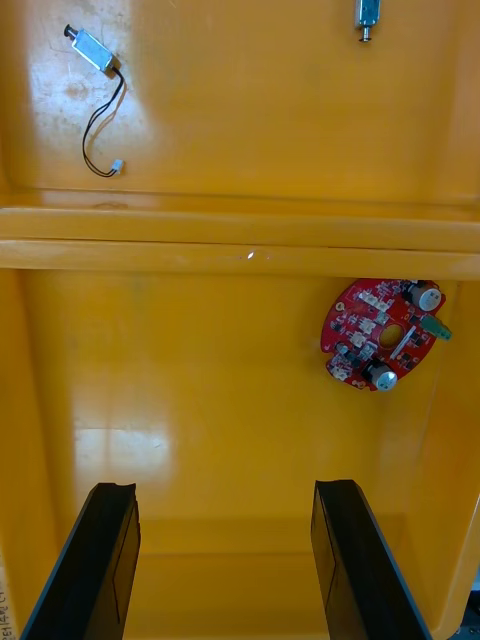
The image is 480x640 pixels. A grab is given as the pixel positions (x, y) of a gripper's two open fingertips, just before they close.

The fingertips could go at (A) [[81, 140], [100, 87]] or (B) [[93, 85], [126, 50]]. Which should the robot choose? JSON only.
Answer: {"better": "B", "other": "misses"}

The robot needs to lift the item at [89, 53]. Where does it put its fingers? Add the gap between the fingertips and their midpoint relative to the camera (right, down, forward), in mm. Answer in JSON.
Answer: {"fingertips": [[73, 74], [105, 21]], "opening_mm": 33, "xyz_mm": [-79, -146, 216]}

